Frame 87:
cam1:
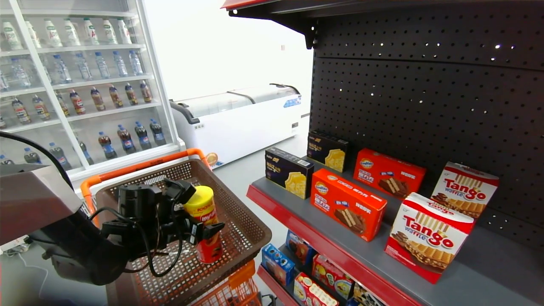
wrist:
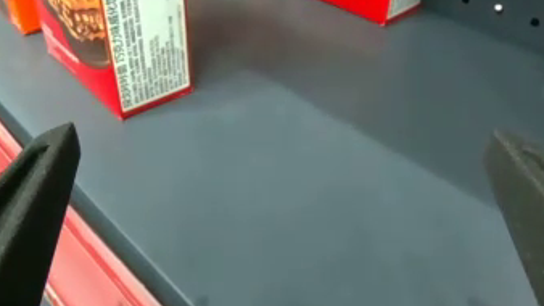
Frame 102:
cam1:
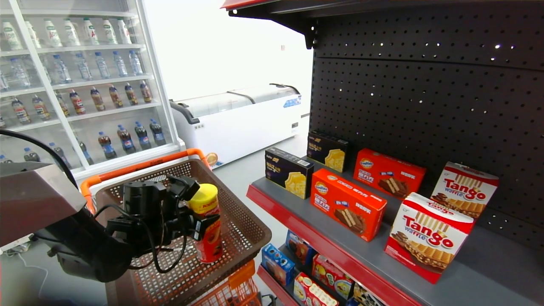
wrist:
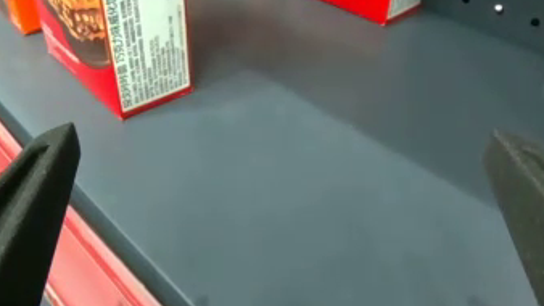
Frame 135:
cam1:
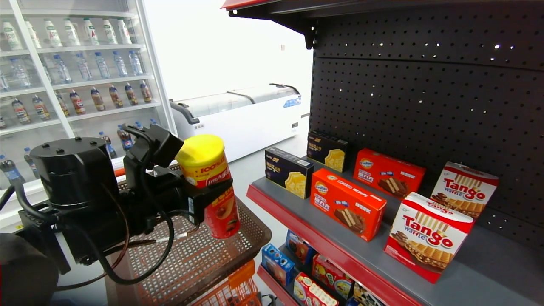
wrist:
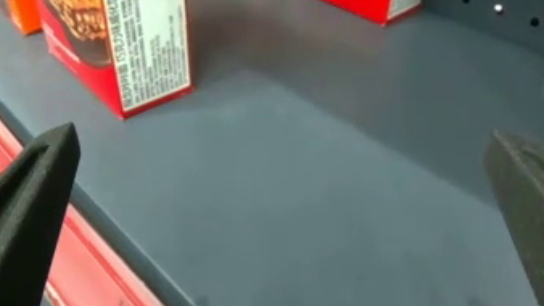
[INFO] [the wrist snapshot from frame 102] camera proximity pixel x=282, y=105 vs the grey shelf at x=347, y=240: The grey shelf at x=347, y=240
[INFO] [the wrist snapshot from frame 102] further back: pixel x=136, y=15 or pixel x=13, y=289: Pixel x=136, y=15
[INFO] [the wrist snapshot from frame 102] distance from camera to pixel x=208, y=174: 10.1 in
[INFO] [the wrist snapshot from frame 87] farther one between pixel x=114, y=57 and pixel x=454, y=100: Pixel x=454, y=100
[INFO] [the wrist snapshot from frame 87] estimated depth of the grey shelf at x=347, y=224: 9.2 in
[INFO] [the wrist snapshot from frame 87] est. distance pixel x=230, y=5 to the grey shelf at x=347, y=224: 9.2 in
